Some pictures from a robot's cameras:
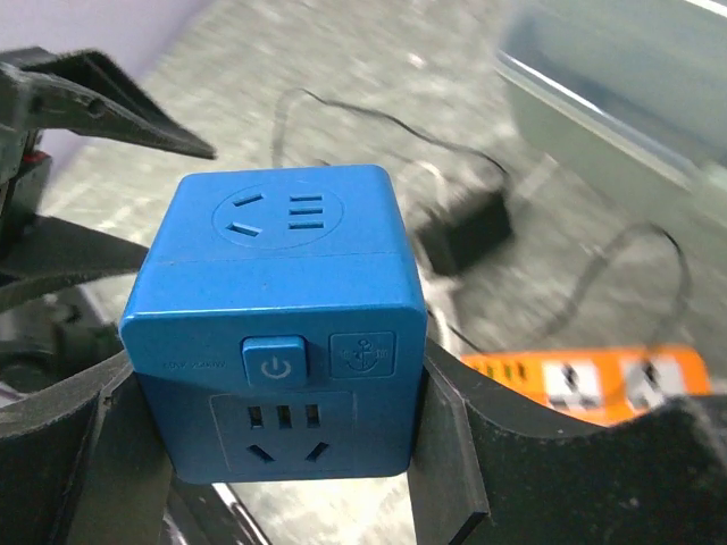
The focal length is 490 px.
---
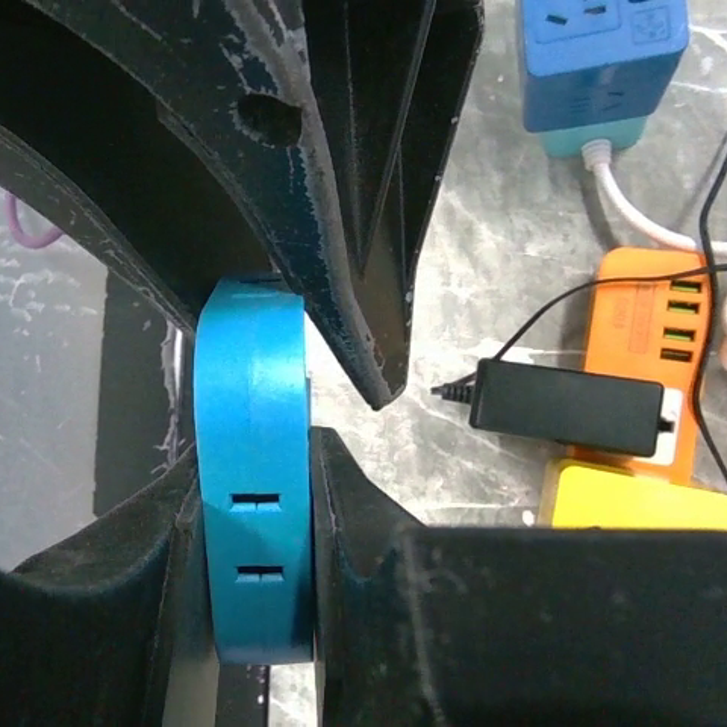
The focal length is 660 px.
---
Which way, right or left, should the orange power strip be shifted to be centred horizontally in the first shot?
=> Left
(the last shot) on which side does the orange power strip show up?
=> Right
